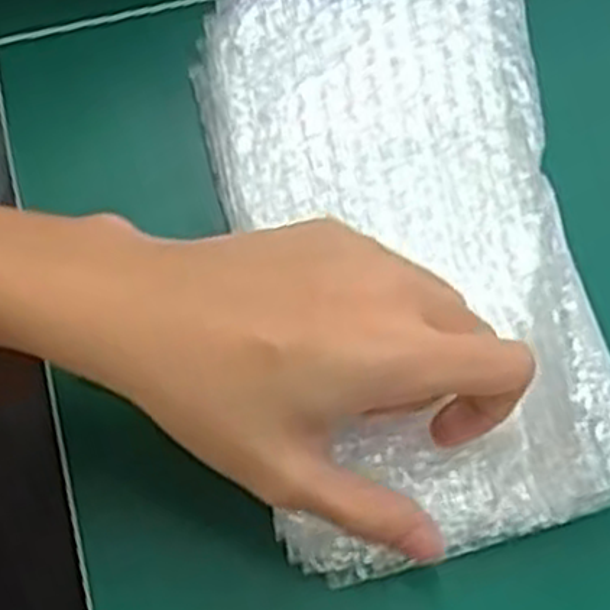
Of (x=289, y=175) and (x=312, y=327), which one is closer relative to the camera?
(x=312, y=327)

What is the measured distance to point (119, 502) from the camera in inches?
16.87

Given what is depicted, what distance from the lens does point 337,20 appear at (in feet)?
1.360

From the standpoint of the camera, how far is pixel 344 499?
0.330 meters

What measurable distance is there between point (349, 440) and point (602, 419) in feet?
0.278

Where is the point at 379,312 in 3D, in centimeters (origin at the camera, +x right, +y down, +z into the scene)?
(2.3, 0.3, 32.3)

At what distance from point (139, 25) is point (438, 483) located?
0.248 meters

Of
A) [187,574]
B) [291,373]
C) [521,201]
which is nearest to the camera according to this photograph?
[291,373]

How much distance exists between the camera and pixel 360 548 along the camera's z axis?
0.358m

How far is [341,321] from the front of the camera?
12.58 inches

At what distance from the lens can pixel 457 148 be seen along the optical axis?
407mm

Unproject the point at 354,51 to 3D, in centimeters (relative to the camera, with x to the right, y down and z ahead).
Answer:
(1.9, -9.9, 41.3)

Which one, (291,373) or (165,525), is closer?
(291,373)

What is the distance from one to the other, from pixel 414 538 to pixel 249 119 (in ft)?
0.562

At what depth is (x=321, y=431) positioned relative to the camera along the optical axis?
32.6 cm

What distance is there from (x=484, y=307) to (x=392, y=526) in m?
0.092

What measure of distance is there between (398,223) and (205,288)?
0.104 meters

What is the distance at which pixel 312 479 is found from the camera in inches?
12.83

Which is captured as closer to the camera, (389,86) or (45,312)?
(45,312)

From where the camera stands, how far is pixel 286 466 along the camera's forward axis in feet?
1.059

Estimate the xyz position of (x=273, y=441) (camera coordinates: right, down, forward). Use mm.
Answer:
(-10, 42, 320)

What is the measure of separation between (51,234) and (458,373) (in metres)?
0.136

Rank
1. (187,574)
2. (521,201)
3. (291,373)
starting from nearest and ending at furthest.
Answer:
(291,373), (521,201), (187,574)
